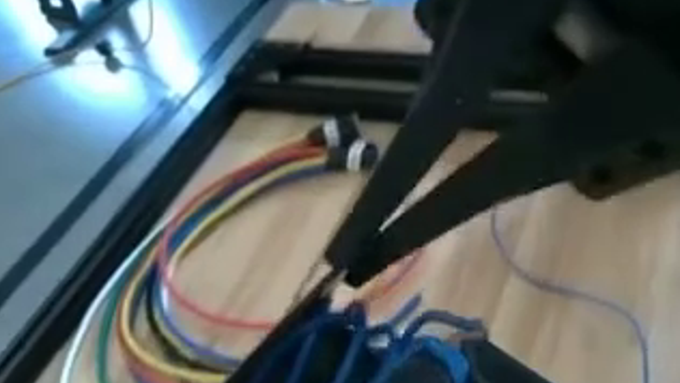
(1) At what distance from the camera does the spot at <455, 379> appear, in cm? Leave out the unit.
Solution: 8.8
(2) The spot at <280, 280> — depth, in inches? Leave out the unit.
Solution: 18.4
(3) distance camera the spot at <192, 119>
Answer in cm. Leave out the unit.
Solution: 60.8
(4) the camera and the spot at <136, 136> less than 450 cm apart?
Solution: yes
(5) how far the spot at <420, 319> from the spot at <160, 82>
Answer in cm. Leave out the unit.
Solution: 226.9
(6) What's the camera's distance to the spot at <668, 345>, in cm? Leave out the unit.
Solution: 36.9
